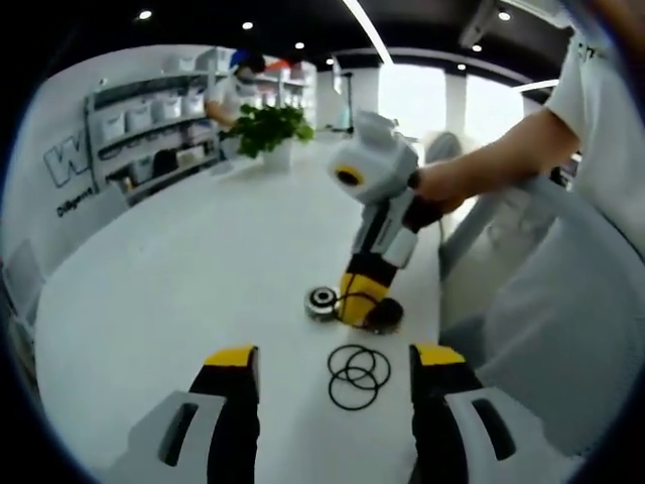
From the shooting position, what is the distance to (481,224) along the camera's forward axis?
265mm

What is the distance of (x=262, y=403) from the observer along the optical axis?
0.15m

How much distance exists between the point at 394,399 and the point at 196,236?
45.5 cm

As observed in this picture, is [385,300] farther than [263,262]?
No

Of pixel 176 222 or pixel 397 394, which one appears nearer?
pixel 397 394

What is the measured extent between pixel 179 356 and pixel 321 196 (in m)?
0.47

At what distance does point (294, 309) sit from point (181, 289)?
184 mm

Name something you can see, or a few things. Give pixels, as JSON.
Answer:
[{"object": "rings", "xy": [355, 374]}]

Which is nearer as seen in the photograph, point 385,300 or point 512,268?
point 385,300

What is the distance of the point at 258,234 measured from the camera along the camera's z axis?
0.39m

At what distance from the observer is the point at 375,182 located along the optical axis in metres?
0.18

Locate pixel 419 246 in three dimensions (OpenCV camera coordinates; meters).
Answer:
(0.152, -0.003, 0.338)

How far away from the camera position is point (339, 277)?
284mm

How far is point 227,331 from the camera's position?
0.695ft

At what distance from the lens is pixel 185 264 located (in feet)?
1.04

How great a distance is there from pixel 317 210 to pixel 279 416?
40.1cm

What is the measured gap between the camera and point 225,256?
13.13 inches

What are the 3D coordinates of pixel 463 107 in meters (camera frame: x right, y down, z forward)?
(2.918, -3.072, 3.234)
